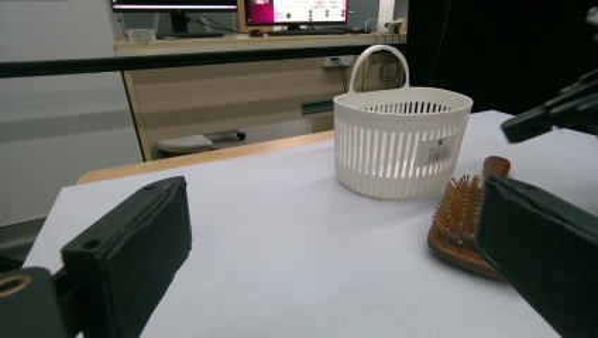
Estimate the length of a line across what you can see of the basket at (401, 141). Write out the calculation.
Actual span ≈ 14.2 cm
Edge pixels: (334, 109), (461, 143)
Span in the image = √((461 - 334)² + (143 - 109)²) = 131 px
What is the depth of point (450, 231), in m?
0.245
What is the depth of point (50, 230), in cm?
30.0
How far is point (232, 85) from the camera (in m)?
1.454
